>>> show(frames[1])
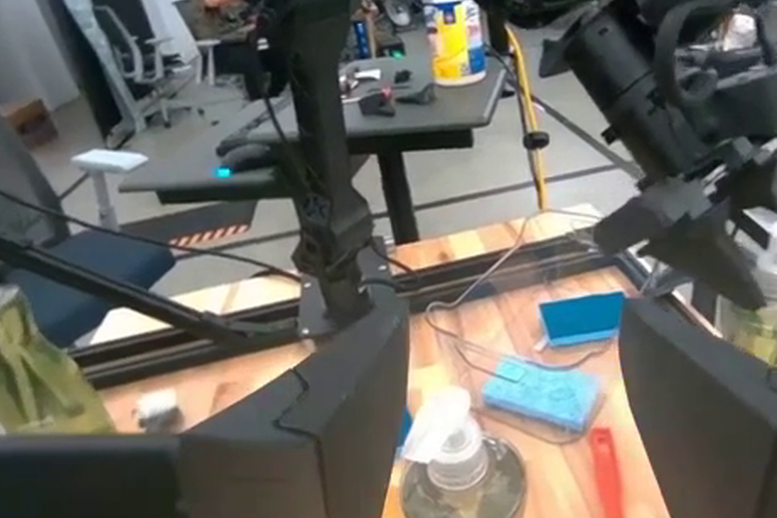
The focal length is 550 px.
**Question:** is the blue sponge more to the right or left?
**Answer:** right

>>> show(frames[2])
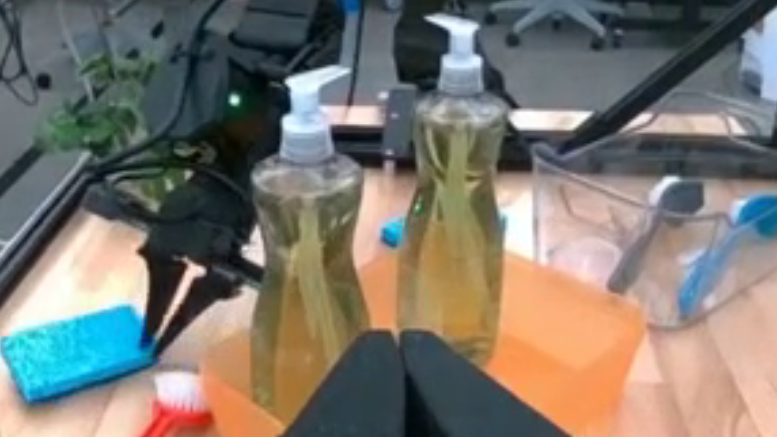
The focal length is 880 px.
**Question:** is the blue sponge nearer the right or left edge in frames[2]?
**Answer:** left

